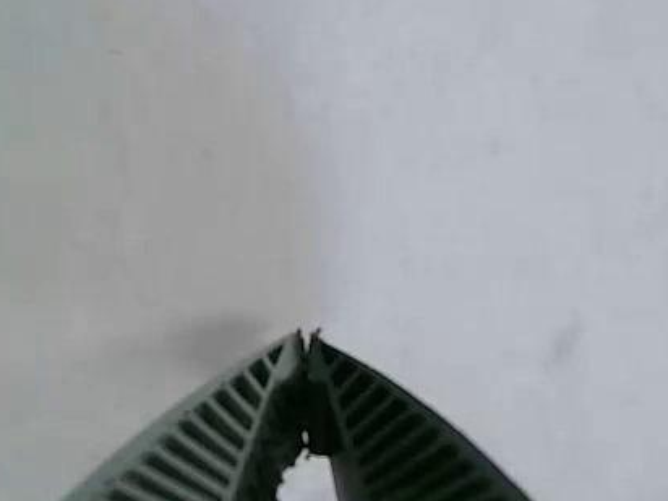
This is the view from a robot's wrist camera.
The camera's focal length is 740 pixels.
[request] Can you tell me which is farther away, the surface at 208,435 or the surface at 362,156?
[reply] The surface at 362,156
